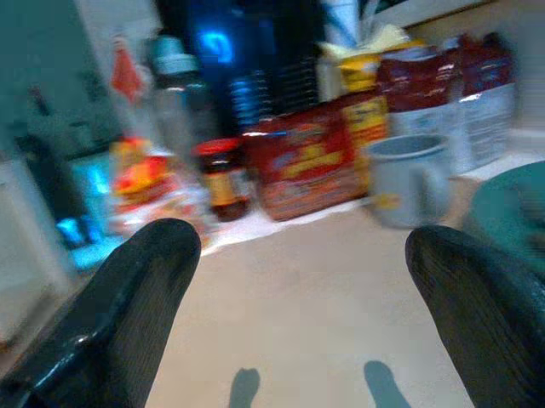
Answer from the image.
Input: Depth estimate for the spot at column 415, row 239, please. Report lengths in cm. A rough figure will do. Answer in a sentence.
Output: The spot at column 415, row 239 sits 10 cm from the camera.
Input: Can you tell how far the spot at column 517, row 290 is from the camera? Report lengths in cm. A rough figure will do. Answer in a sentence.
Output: The distance between the lens and the spot at column 517, row 290 is 6 cm.
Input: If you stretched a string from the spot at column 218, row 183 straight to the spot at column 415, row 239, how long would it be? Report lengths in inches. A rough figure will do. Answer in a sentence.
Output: Taking depth into account, the spot at column 218, row 183 and the spot at column 415, row 239 are 15 in apart.
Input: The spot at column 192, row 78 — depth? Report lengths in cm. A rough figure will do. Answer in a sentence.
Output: The camera sees the spot at column 192, row 78 at a depth of 48 cm.
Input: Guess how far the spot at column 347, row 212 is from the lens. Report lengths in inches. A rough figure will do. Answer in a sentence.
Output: In this image, the depth of the spot at column 347, row 212 is roughly 16 in.
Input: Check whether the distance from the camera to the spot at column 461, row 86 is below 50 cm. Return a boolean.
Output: True
